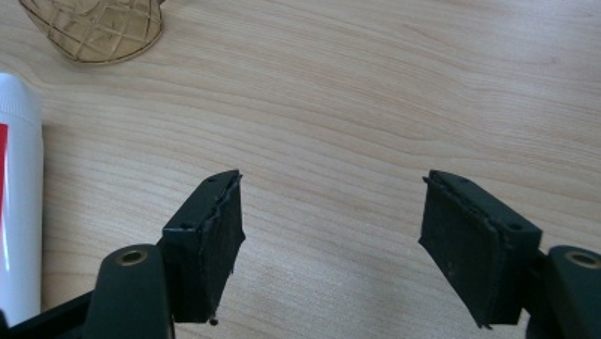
Out of the spot at pixel (362, 254) and the spot at pixel (380, 100), the one further from the camera is the spot at pixel (380, 100).
Out of the spot at pixel (284, 61) and the spot at pixel (283, 266), the one further from the camera is the spot at pixel (284, 61).
The vector from the spot at pixel (284, 61) to the spot at pixel (362, 254) has a length of 13cm.
Looking through the camera, the spot at pixel (408, 265) is about 13cm away.
